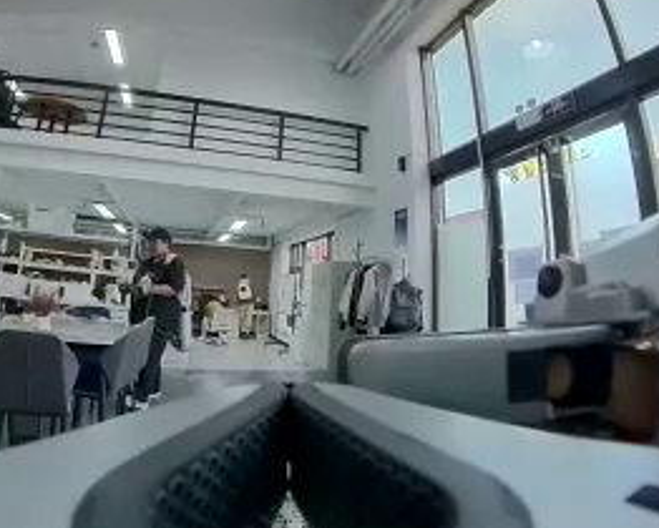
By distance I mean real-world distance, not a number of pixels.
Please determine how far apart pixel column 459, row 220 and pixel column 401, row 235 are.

My estimate is 0.749 metres.

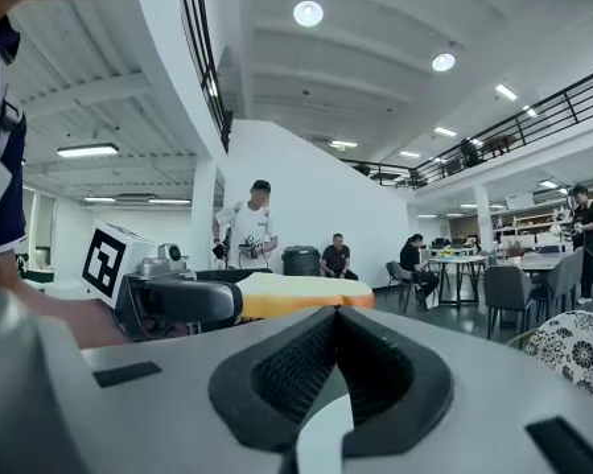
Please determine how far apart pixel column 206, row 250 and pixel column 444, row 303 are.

My estimate is 3.570 metres.

